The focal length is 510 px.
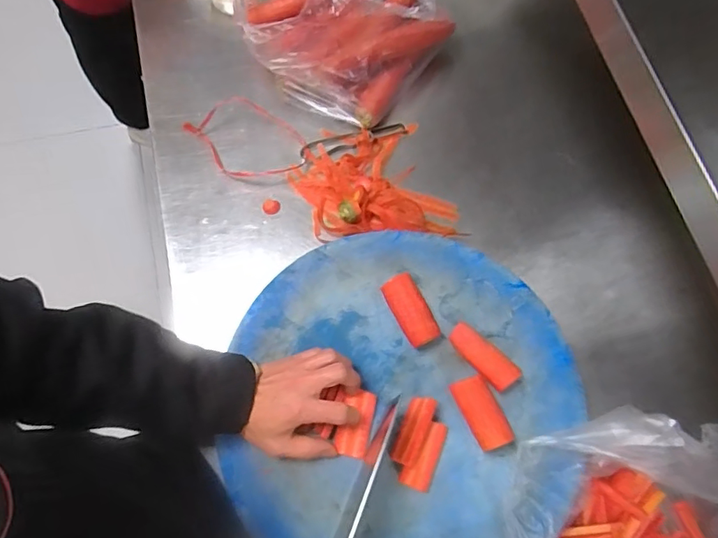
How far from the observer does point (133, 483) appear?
0.367m

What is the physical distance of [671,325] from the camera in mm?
677

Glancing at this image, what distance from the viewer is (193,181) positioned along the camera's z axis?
2.361 ft

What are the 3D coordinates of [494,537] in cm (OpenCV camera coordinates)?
(14.0, 27.7, 52.1)

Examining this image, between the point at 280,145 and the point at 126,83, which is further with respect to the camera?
the point at 126,83

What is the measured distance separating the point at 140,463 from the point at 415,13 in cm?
60.8

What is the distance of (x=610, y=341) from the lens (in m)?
0.667

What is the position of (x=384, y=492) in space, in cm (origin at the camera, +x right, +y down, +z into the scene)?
(2.7, 23.6, 53.3)

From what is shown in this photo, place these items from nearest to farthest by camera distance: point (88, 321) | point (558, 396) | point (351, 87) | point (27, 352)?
point (27, 352)
point (88, 321)
point (558, 396)
point (351, 87)

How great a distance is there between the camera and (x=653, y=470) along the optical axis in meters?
0.480

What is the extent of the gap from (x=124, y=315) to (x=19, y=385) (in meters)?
0.128

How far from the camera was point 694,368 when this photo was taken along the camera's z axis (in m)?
0.659

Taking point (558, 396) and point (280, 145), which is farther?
point (280, 145)

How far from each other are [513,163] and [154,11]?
61.5 centimetres

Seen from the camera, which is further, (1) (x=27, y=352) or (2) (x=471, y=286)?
(2) (x=471, y=286)

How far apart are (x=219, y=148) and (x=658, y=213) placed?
655mm

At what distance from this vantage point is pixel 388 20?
0.700 m

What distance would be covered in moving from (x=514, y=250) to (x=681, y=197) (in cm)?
28.3

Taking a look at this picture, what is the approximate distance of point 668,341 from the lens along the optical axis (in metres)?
0.668

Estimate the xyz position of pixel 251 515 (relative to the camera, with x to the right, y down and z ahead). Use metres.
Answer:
(-0.108, 0.249, 0.510)

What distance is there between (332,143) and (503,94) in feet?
1.117

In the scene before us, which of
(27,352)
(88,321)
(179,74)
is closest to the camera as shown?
(27,352)

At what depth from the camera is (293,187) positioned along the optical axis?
716 mm
